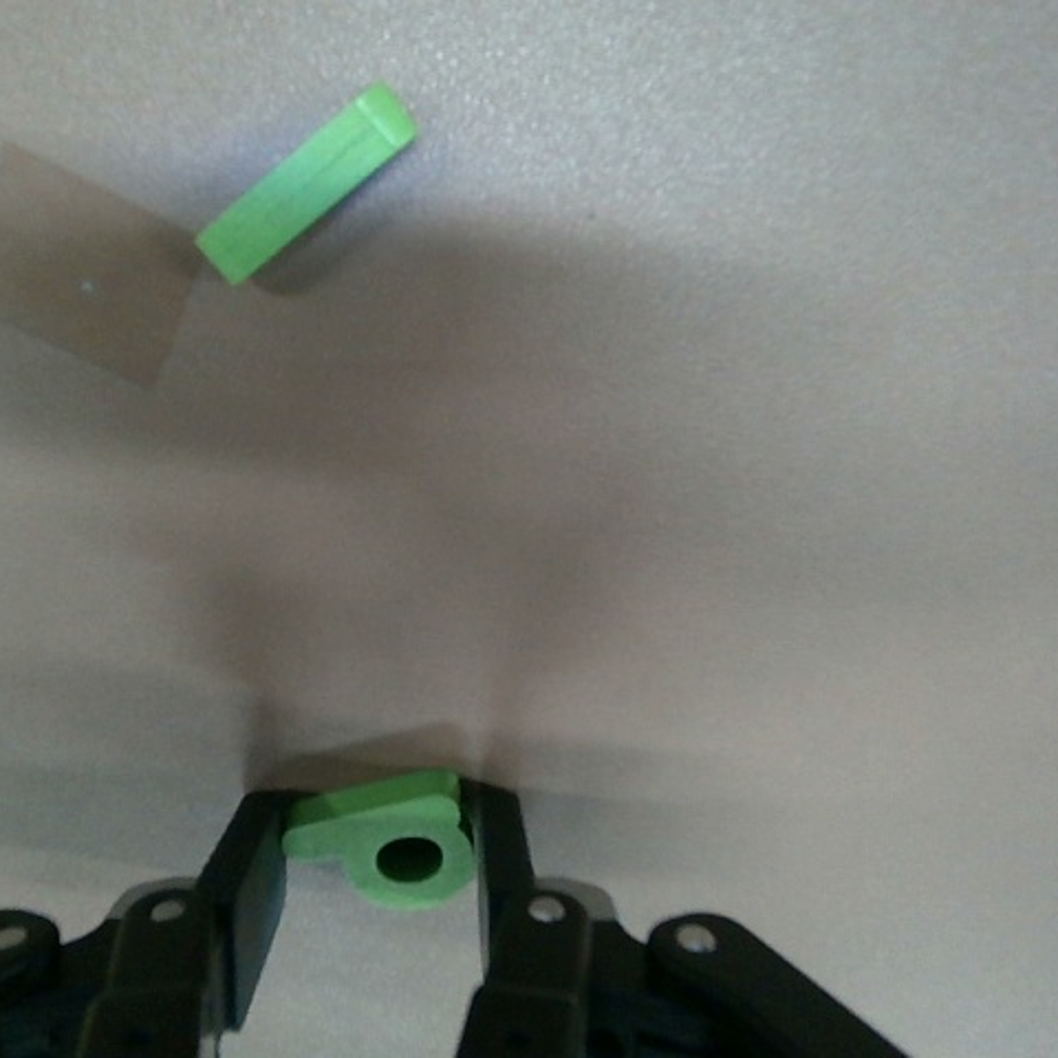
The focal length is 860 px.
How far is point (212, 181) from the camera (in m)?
0.12
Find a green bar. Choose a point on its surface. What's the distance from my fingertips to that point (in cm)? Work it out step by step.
Where the fingertips would meet: pixel (388, 843), depth ~ 16.4 cm
Green bar: pixel (373, 131), depth ~ 10.8 cm
Ahead = object depth - fingertip depth = 10.8 - 16.4 = -5.6 cm
Right of the fingertips ~ 0.2 cm
Down from the fingertips ~ -11.1 cm
Distance = sqrt(ahead**2 + right**2 + down**2) = sqrt((-5.6)**2 + 0.2**2 + (-11.1)**2) = 12.4 cm
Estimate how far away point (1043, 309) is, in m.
0.13
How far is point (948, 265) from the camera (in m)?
0.12
